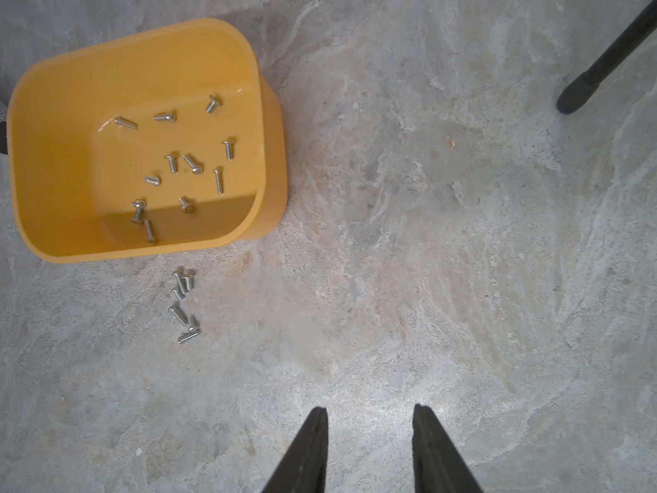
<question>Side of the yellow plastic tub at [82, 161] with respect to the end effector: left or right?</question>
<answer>Left</answer>
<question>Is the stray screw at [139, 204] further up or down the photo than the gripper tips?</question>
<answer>Up</answer>
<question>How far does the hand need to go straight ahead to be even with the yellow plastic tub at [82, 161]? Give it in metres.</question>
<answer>0.25 m</answer>
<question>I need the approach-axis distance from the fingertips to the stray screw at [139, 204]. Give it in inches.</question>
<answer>9 in</answer>
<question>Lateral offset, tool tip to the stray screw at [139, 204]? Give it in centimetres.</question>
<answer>Left 25 cm</answer>
